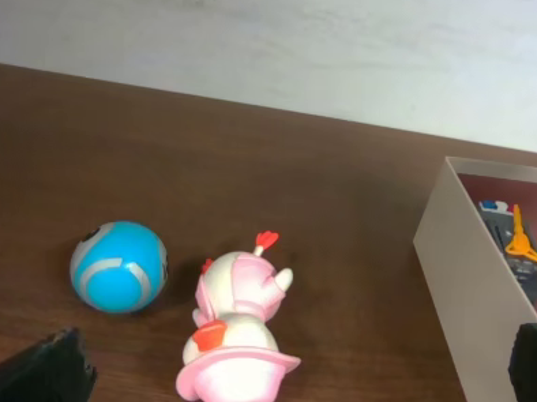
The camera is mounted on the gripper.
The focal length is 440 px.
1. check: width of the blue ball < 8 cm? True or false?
True
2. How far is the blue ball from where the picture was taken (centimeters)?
Looks like 26.4 cm.
